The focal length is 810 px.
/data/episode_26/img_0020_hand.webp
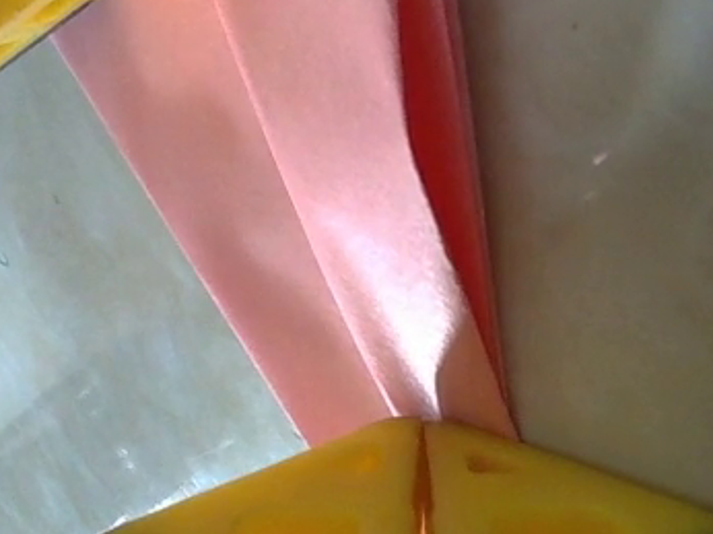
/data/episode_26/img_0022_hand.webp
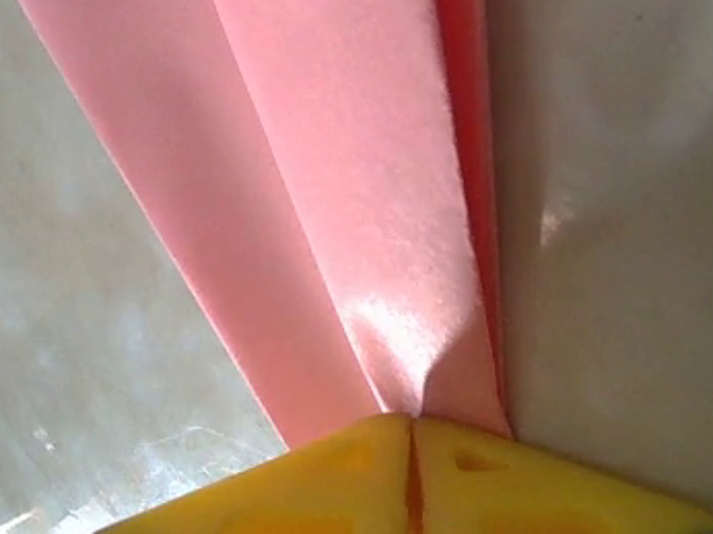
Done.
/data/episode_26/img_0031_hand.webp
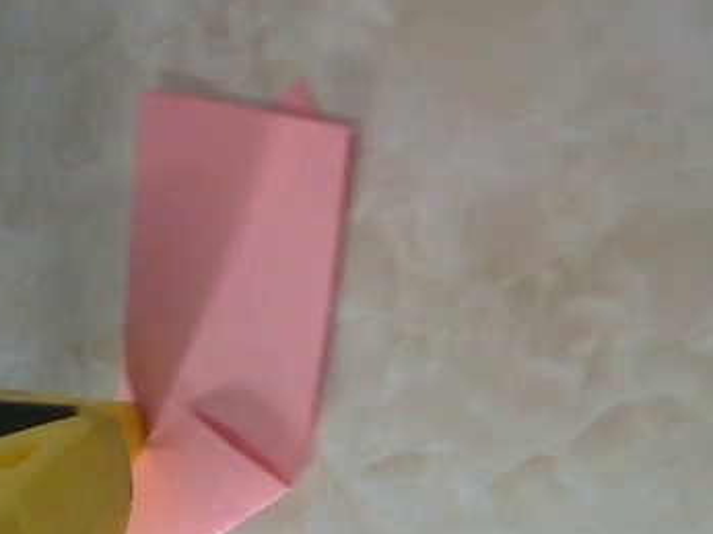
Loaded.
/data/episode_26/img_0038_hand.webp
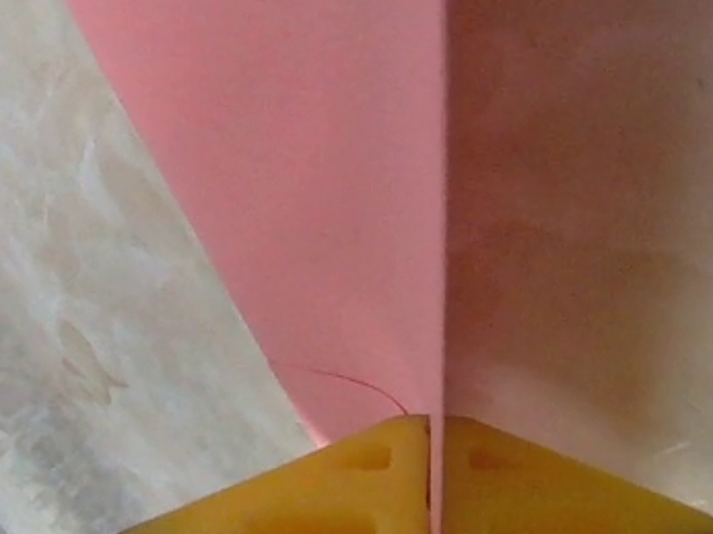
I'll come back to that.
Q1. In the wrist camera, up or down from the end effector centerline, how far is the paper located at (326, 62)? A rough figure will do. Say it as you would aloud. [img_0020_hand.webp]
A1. Up forty-five millimetres

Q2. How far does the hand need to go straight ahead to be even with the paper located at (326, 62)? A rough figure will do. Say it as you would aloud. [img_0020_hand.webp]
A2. Eight millimetres

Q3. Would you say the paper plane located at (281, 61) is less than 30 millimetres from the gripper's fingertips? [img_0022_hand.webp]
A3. No

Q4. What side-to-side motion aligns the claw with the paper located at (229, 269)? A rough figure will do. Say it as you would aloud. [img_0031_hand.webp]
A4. Left sixty-two millimetres

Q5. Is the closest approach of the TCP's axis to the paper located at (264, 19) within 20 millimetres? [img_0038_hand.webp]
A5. No

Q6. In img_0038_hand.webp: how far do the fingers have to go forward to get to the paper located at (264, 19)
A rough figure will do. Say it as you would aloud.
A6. Twenty-eight millimetres

